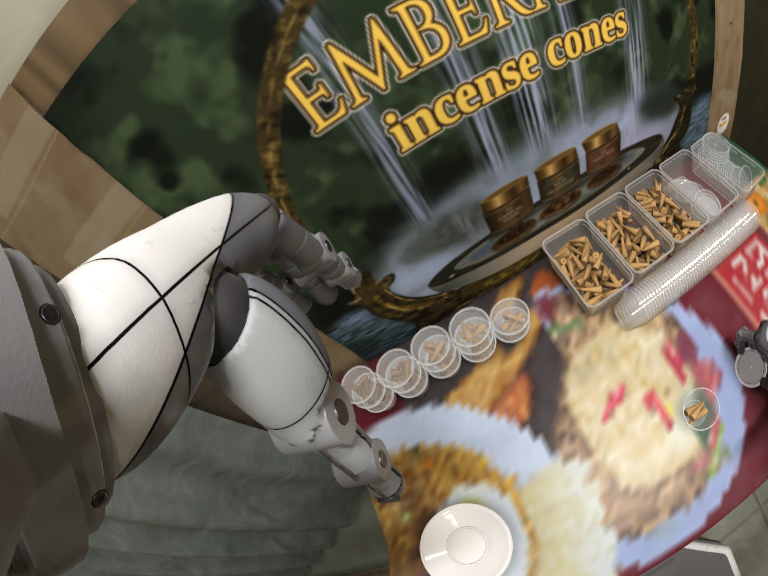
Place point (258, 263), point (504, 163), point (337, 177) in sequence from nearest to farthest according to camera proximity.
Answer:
point (258, 263)
point (337, 177)
point (504, 163)

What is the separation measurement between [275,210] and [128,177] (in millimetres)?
312

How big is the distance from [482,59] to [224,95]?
0.28 meters

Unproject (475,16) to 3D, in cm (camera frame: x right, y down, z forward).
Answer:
(9.8, -29.0, 30.5)

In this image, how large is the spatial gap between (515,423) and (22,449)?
0.61 meters

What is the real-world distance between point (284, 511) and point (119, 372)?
1094mm

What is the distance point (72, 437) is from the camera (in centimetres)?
3.5

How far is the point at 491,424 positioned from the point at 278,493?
0.68 m

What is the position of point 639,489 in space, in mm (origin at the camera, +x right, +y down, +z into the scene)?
(378, 298, 388)

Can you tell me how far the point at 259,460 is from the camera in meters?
0.74

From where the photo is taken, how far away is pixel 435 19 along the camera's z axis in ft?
0.99

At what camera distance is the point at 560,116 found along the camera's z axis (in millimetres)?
431

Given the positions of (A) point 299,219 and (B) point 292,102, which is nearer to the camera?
(B) point 292,102

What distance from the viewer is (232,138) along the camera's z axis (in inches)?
13.23

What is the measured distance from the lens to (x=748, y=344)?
0.35 metres

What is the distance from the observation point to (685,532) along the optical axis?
314 millimetres

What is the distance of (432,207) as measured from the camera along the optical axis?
0.49 m

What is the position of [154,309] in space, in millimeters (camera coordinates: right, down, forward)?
(-42, 4, 58)

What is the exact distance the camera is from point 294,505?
3.079 feet

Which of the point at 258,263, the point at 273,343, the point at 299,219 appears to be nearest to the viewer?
the point at 273,343

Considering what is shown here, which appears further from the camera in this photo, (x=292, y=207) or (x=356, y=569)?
(x=356, y=569)

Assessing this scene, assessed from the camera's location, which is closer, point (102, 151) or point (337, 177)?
point (102, 151)

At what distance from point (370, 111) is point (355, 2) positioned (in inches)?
4.82
